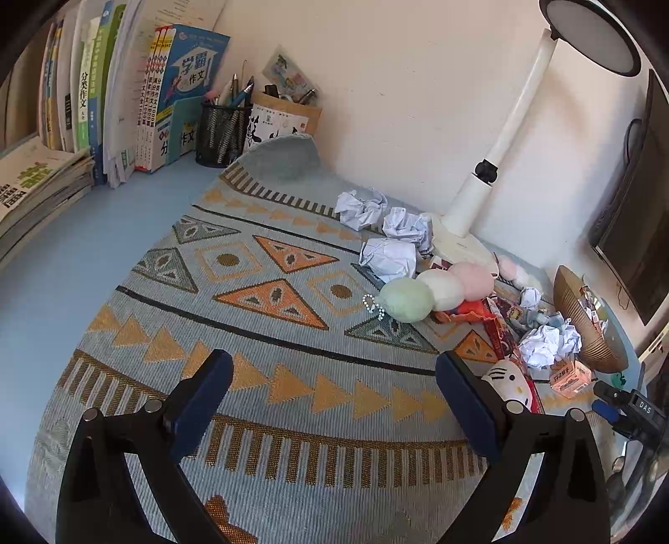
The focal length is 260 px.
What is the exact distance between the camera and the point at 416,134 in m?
0.350

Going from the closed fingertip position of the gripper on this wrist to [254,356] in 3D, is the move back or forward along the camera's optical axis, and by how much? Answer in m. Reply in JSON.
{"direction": "forward", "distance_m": 0.020}

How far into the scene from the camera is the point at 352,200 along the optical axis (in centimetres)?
28.0

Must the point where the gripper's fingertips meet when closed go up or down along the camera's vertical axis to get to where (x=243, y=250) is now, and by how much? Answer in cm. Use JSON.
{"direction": "up", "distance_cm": 6.1}

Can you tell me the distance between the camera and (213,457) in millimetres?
98

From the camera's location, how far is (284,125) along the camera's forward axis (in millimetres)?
278

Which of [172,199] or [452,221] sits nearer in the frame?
[172,199]

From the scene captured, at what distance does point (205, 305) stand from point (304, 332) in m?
0.073

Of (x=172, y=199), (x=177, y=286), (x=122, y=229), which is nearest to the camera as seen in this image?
(x=177, y=286)

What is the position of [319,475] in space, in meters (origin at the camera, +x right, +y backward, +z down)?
(-0.007, -0.108, 0.105)

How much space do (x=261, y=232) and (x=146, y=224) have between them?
4.77 inches

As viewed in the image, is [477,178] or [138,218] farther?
[477,178]

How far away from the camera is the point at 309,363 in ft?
0.526

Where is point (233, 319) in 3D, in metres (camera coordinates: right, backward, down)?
(-0.067, -0.165, 0.027)

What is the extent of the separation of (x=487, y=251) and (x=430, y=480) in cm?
37.2

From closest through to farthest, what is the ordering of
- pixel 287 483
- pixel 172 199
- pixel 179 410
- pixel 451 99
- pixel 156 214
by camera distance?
pixel 179 410 → pixel 287 483 → pixel 156 214 → pixel 172 199 → pixel 451 99

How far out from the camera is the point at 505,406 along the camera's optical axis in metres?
0.062

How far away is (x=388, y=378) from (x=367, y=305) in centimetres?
6.9

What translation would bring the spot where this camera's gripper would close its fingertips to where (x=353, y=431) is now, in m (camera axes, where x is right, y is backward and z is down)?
(0.013, -0.004, 0.056)

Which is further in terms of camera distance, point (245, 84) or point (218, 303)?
point (245, 84)

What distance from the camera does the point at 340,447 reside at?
0.124m

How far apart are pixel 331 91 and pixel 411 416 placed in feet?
1.370

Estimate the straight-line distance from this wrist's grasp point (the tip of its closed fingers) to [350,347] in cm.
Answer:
5.4

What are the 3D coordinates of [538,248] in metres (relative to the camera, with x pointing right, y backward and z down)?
(0.479, -0.451, -0.071)

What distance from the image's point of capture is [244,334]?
0.160m

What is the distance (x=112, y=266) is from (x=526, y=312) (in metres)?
0.445

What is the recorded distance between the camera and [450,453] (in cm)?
13.4
